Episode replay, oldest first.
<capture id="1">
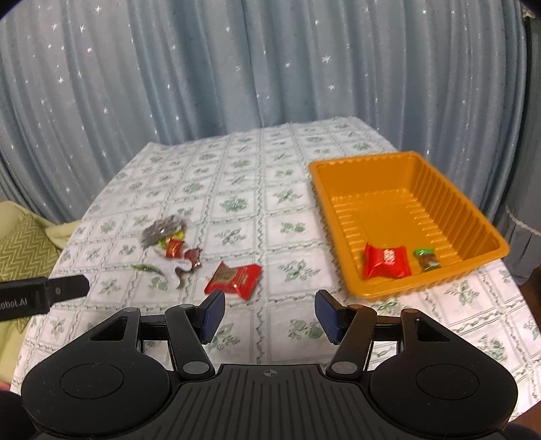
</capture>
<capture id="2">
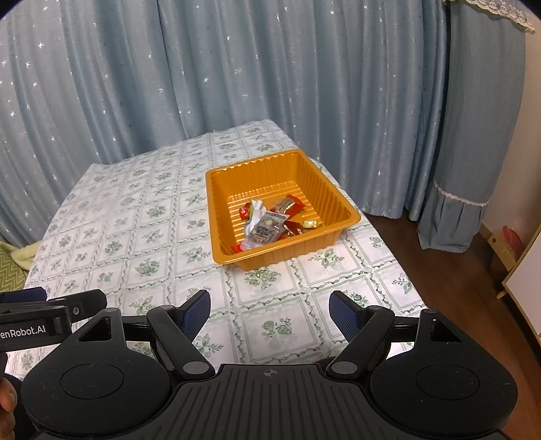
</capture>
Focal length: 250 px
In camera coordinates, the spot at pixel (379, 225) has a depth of 147.4 centimeters.
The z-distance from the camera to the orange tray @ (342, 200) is 38.4 centimeters.
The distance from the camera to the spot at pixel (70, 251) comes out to 49.4 centimeters.
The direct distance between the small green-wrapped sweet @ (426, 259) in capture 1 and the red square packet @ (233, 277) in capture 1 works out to 24.6 centimeters.
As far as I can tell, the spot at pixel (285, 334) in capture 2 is 30.7 centimeters from the camera.
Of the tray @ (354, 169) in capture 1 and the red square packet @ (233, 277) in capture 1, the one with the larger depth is the tray.
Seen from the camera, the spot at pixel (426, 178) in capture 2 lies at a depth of 120.6 centimeters.
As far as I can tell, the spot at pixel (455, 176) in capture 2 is 96.9 centimeters from the camera.
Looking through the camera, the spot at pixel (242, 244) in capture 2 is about 37.8 centimeters away.
